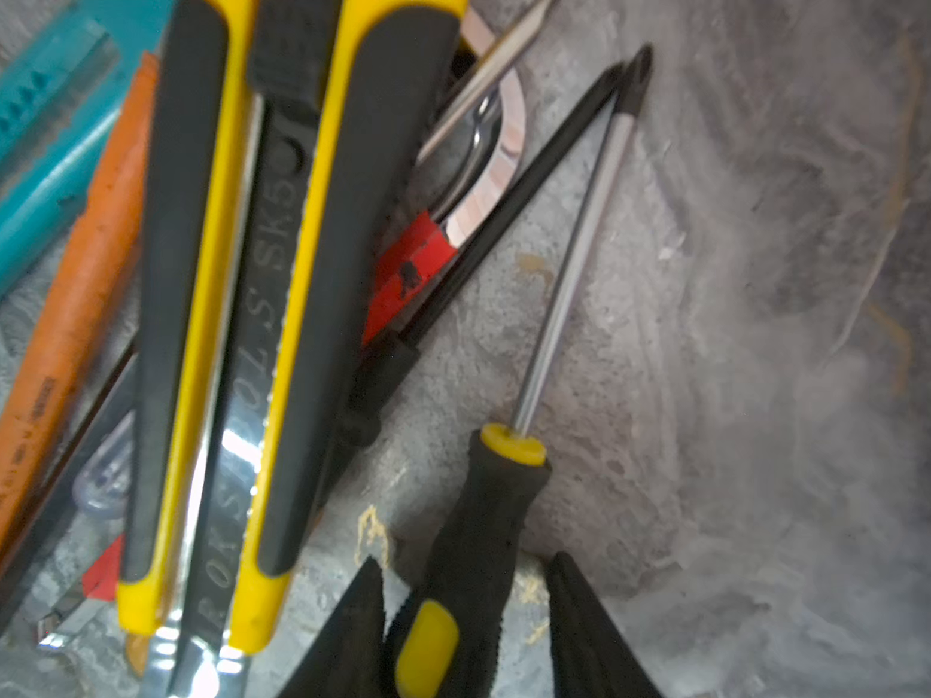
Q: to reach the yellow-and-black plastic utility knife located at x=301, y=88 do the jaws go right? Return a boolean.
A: False
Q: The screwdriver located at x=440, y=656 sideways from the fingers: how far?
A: Something like 0.2 cm to the left.
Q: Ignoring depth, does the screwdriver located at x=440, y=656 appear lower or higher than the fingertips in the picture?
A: The screwdriver located at x=440, y=656 is lower in the picture.
